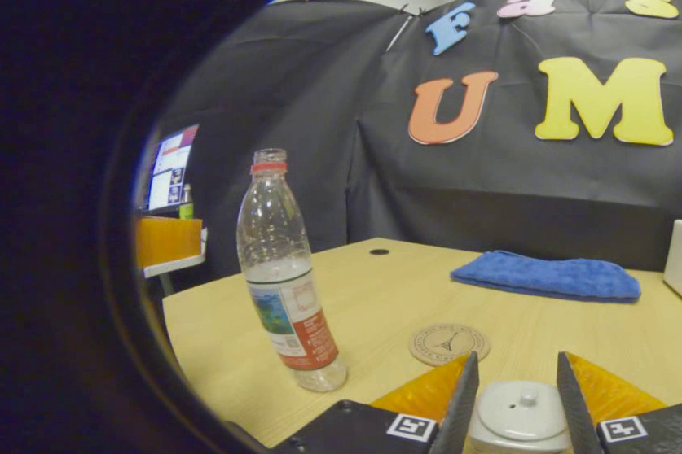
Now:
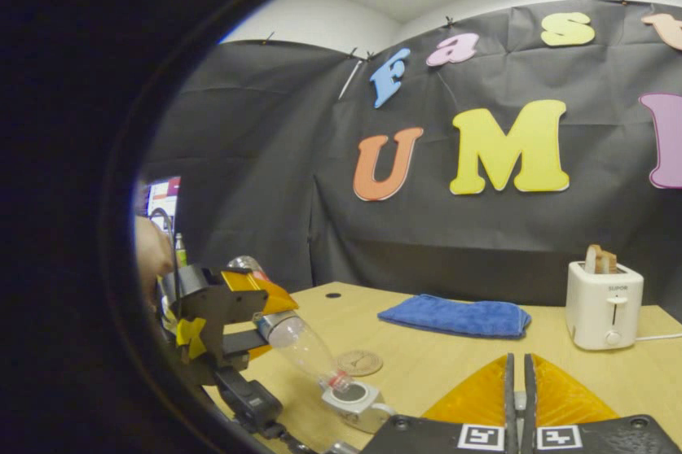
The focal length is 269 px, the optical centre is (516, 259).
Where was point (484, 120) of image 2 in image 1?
[576, 68]
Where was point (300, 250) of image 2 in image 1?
[334, 202]
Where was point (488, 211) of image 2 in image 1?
[581, 160]
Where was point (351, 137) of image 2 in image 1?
[405, 83]
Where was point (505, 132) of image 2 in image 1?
[602, 81]
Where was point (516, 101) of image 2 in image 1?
[610, 55]
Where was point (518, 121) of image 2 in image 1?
[616, 73]
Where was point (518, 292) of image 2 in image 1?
[604, 254]
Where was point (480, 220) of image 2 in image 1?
[572, 168]
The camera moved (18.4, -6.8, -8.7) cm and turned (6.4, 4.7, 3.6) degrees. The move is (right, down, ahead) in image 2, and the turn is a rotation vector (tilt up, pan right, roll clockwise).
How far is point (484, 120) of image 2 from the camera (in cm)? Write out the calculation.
Match in image 1: (576, 68)
Lens distortion: too large to triangulate
Depth ≈ 74.5 cm
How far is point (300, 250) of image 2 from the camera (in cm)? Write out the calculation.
Match in image 1: (334, 202)
Lens distortion: too large to triangulate
Depth ≈ 94.7 cm
